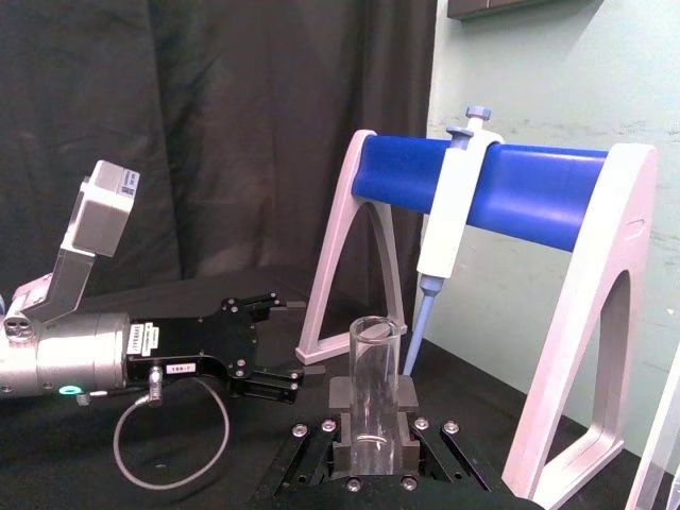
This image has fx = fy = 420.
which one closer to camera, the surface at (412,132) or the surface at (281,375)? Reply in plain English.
Should be the surface at (281,375).
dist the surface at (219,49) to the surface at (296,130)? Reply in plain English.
My estimate is 18.8 centimetres.
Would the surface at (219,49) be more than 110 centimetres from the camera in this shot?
No.
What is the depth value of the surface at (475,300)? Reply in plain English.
Close to 87.0 centimetres.
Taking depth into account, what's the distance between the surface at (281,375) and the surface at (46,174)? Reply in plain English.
~50.0 centimetres
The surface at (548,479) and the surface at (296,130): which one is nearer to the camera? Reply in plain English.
The surface at (548,479), I think.
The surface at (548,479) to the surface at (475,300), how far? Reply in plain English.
About 55.5 centimetres apart.
